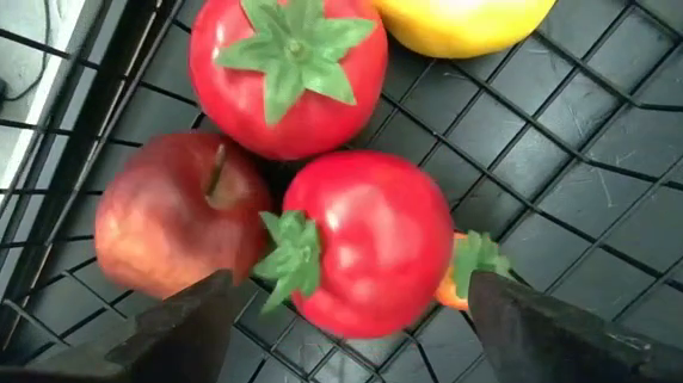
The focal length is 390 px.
Someone faces the lens and wants the red tomato at (x=368, y=245). Starting from the red apple, which way should they reach, their left or right?
Left
To get rid of the red apple with a single half-width crop, which side should I cut away, right or left?
Left
